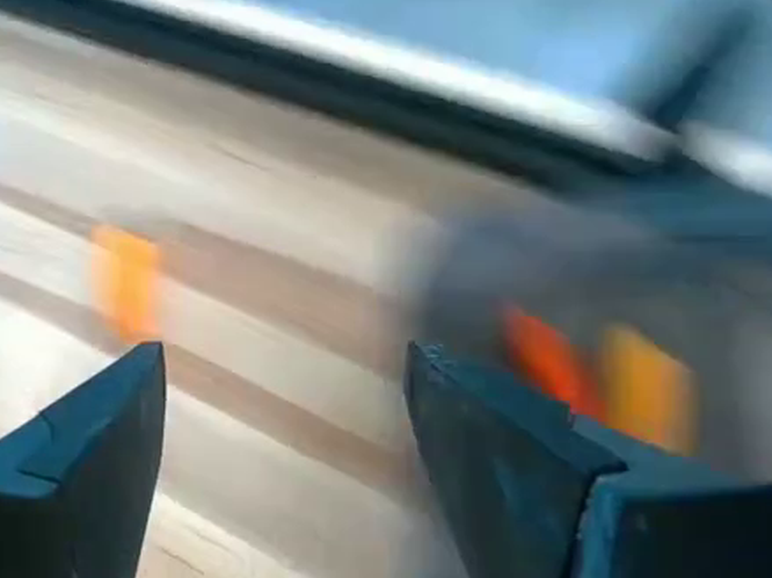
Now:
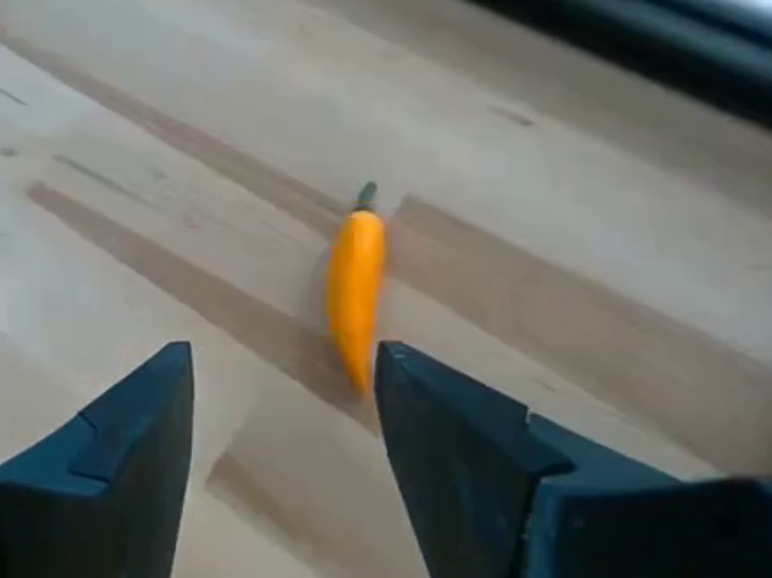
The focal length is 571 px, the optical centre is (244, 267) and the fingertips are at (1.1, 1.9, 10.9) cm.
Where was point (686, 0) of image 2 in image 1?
[333, 74]
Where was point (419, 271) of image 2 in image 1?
[197, 276]
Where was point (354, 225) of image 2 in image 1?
[149, 251]
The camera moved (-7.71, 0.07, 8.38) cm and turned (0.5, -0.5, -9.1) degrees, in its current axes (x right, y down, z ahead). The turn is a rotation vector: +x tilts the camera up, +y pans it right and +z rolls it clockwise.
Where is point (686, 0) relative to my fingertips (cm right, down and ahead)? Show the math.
Same point in image 1: (333, 74)
Lens distortion: small
With the camera's turn undone = (333, 74) rotated by (-0.5, 0.5, 9.1) degrees = (367, 96)
Disparity in x = 367 - 686 = -319 px
Pixels from centre = 367 - 244 = 123 px
Depth = (focal length * move right - pixels from centre * move ahead) / disparity = (571 * (-7.71) - 123 * 8.38) / (-319) = (-4402.41 - 1030.74) / (-319) = -5433.15 / (-319) = 17.0 cm
Right of the camera: about 13.3 cm
Down from the camera: about -8.1 cm
Offset = (right, down, depth) - fingertips = (13.3, -8.1, 17.0) - (1.1, 1.9, 10.9) = (12.2, -10.0, 6.1) cm
Between the fingers? no
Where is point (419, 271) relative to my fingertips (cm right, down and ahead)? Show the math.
Same point in image 1: (197, 276)
Lens distortion: small
With the camera's turn undone = (197, 276) rotated by (-0.5, 0.5, 9.1) degrees = (201, 274)
Disparity in x = 201 - 419 = -218 px
Pixels from centre = 201 - 244 = -43 px
Depth = (focal length * move right - pixels from centre * move ahead) / disparity = (571 * (-7.71) - (-43) * 8.38) / (-218) = (-4402.41 - (-360.34)) / (-218) = -4042.07 / (-218) = 18.5 cm
Right of the camera = (x - centre x) * depth / focal length = (419 - 244) * 18.5 / 571 = 5.7 cm
Down from the camera = (y - centre y) * depth / focal length = (271 - 267) * 18.5 / 571 = 0.1 cm
Offset = (right, down, depth) - fingertips = (5.7, 0.1, 18.5) - (1.1, 1.9, 10.9) = (4.6, -1.8, 7.6) cm
Between the fingers? no
